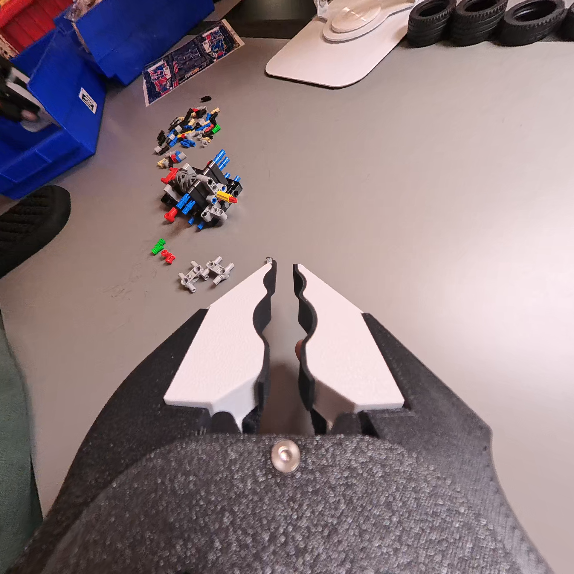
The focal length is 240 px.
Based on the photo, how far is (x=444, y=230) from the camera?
173 millimetres

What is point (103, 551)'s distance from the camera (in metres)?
0.038

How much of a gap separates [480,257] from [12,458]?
386 millimetres

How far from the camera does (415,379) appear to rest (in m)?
0.069

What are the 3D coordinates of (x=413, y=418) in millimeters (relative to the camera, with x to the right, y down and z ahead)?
(31, 33, 60)

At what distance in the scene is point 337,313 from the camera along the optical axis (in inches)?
3.71

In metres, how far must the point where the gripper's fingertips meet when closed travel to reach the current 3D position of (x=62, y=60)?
0.618

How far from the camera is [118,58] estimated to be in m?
0.472

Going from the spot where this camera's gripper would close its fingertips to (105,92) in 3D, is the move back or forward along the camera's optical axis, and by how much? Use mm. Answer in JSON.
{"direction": "forward", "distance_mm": 380}

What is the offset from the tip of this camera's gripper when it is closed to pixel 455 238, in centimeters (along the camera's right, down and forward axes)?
(11.8, -2.0, 1.5)

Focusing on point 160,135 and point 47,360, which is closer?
point 47,360

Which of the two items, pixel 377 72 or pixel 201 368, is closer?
pixel 201 368

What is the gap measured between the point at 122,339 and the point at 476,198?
0.319m

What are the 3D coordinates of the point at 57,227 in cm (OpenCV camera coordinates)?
(-32.8, -8.5, 34.5)

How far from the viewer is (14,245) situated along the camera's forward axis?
0.334 m

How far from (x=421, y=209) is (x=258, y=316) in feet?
0.533

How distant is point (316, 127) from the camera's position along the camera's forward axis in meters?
0.264

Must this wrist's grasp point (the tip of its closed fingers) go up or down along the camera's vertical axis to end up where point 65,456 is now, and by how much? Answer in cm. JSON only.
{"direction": "down", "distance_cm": 15.2}

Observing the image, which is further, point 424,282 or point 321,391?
point 424,282

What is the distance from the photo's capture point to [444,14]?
237 millimetres

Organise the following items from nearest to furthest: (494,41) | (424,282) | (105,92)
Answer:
1. (424,282)
2. (494,41)
3. (105,92)

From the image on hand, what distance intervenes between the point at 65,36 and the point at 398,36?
60.3 cm

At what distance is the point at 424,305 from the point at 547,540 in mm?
112

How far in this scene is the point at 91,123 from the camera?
438 millimetres

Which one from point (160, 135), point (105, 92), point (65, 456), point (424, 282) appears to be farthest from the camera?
point (105, 92)

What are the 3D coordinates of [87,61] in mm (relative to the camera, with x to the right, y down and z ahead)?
(-405, -456, 488)

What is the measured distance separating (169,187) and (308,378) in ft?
0.887
